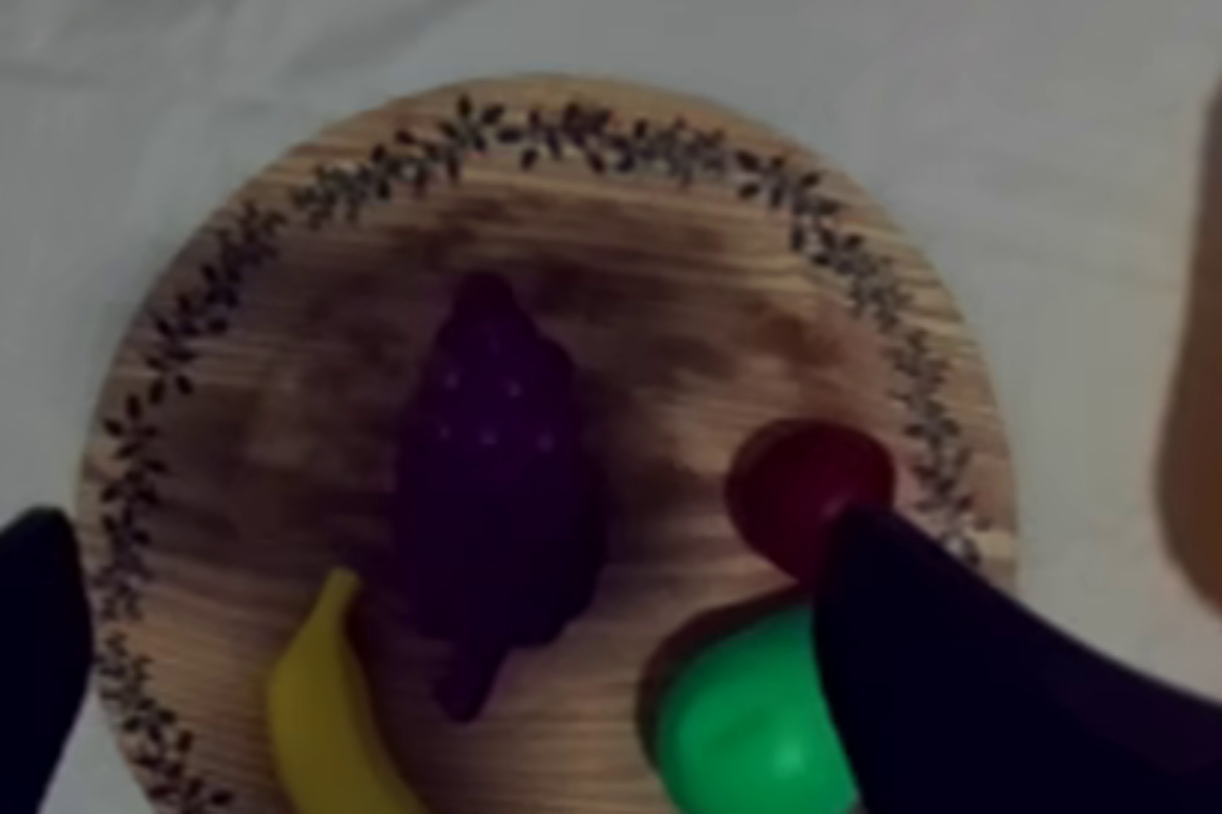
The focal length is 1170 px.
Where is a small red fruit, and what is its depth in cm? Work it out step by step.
Pixel: (815, 466)
Edge pixels: (752, 546), (855, 431)
Size in pixels = √((855 - 752)² + (546 - 431)²) = 154 px
True size ≈ 4.5 cm
Depth = focal length × true size / size in pixels = 1170 × 4.5 / 154 = 34.2 cm
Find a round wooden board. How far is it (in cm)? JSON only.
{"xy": [731, 290], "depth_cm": 36.9}
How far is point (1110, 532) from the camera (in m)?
0.346
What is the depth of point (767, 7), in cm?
39.6
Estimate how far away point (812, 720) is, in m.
0.288
